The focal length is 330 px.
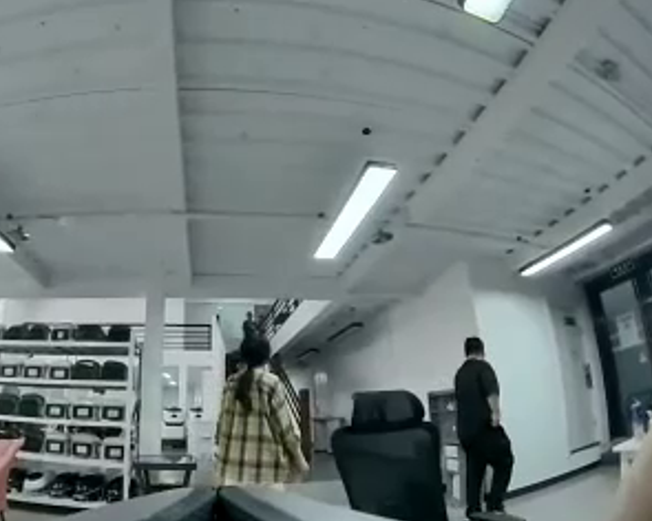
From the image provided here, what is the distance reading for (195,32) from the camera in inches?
59.36

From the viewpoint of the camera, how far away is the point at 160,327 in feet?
11.290

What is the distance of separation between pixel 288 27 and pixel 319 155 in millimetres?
996

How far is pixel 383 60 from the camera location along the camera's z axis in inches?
74.57

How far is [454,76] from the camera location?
203.5cm

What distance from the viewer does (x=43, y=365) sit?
2464mm

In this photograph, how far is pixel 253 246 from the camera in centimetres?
355.3

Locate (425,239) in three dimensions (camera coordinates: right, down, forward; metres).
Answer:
(1.068, -0.235, 3.772)

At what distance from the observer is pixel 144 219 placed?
8.230 ft

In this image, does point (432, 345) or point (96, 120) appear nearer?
point (96, 120)

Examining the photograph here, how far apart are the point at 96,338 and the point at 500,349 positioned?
14.867 ft

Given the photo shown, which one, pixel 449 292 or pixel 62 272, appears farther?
pixel 449 292

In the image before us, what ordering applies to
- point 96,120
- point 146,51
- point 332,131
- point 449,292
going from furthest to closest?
point 449,292
point 332,131
point 96,120
point 146,51

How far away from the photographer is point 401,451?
51.18 inches

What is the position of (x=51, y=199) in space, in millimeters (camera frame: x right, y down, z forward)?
(-2211, -627, 2195)

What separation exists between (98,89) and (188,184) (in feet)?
3.401

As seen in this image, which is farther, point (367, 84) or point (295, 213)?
point (295, 213)

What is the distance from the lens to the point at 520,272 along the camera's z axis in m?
3.910

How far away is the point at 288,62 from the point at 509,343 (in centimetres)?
380.8

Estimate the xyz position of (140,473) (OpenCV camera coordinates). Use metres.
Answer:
(-1.718, 2.092, 2.470)

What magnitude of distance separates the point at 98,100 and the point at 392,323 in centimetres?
468.9

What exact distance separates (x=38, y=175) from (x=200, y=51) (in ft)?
5.207

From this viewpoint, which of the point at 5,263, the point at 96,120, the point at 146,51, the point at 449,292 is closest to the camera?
the point at 146,51
